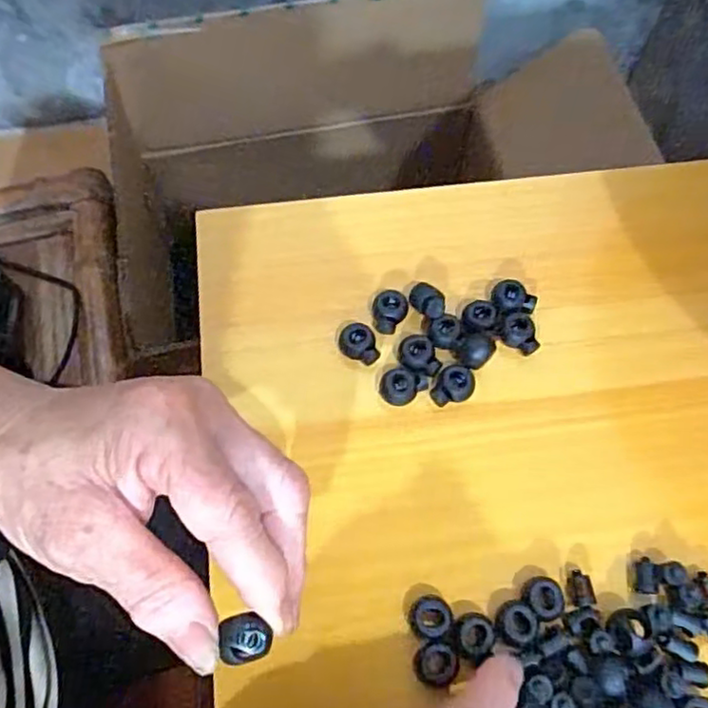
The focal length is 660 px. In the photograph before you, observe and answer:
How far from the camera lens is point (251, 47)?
0.682 meters

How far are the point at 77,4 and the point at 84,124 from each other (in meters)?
0.191

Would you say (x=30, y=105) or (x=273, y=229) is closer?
(x=273, y=229)

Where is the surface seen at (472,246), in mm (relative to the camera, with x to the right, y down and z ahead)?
(64, -58, 356)

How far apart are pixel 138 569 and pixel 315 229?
211 mm

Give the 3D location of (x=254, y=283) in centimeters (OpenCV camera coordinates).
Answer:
(-5.2, -3.7, 34.5)

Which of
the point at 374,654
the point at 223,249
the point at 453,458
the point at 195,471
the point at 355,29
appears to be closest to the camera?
the point at 195,471

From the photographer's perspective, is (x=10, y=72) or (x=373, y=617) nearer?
(x=373, y=617)

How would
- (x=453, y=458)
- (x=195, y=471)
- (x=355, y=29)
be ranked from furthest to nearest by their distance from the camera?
(x=355, y=29), (x=453, y=458), (x=195, y=471)

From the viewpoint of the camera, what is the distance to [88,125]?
1.001m

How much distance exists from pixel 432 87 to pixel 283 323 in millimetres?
522

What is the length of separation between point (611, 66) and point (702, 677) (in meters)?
0.637

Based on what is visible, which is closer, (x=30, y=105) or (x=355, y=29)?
(x=355, y=29)

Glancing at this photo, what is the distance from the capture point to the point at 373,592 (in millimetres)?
286

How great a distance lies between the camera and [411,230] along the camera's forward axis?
360 mm

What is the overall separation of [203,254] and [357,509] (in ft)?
0.510

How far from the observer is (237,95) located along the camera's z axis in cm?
72.8

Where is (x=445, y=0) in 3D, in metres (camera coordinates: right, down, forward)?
(0.093, -0.360, 0.670)

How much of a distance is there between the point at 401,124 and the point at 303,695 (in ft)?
2.187

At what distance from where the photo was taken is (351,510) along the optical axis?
29.9cm

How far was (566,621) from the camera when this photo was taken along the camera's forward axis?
275 millimetres

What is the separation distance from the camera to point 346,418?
0.317 m

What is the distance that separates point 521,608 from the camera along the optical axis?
0.273 m
